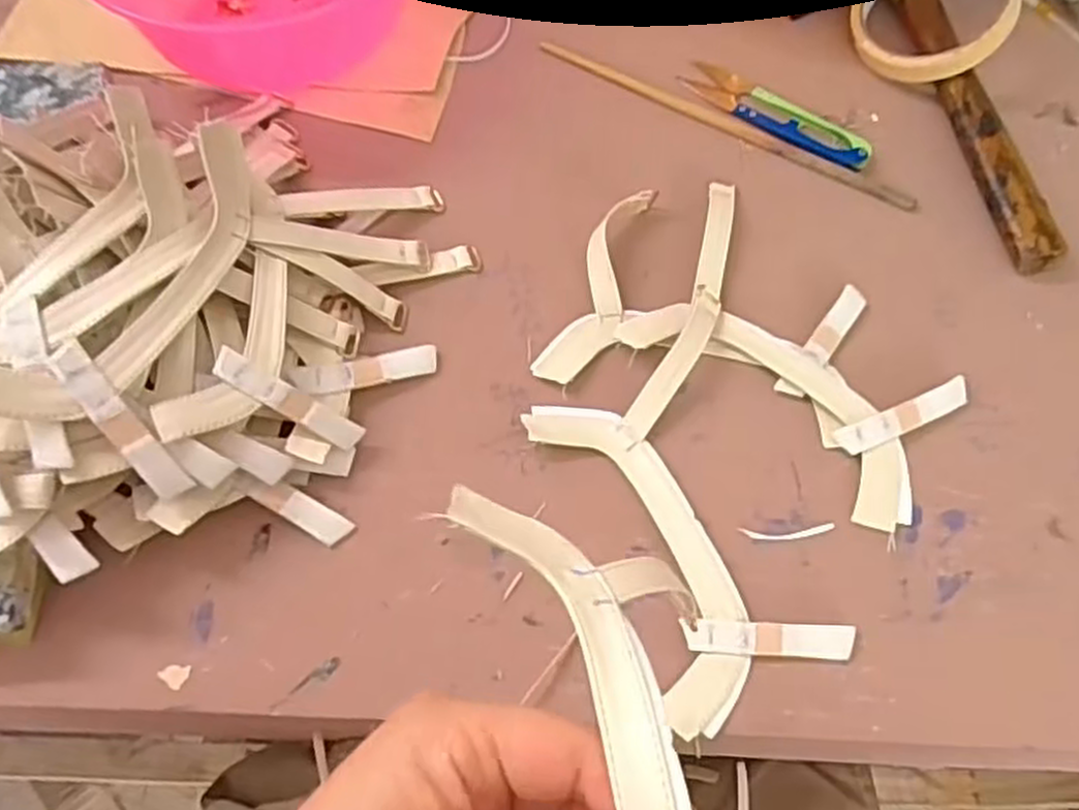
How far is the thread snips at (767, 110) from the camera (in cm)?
47.4
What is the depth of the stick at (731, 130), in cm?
47.1
